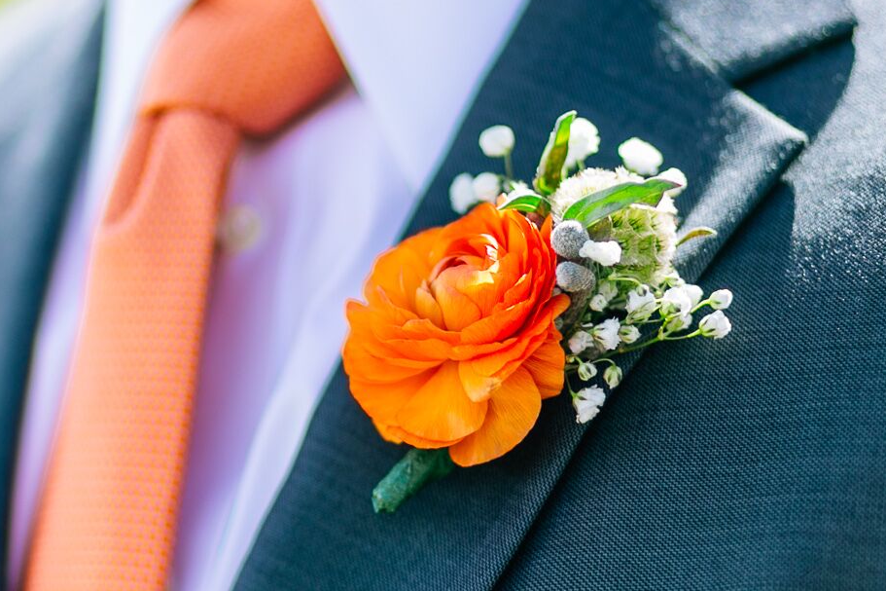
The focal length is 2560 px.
- Out of the tie knot and the orange ranunculus flower at x=459, y=336, which one is the farther away?
- the tie knot
- How long is it, the boutonniere?
- 9 centimeters
- For the orange ranunculus flower at x=459, y=336, is its width over 7 centimeters?
- nope
- Tell me how far into the scene the boutonniere sits, measured from the camera.
- 49 centimeters
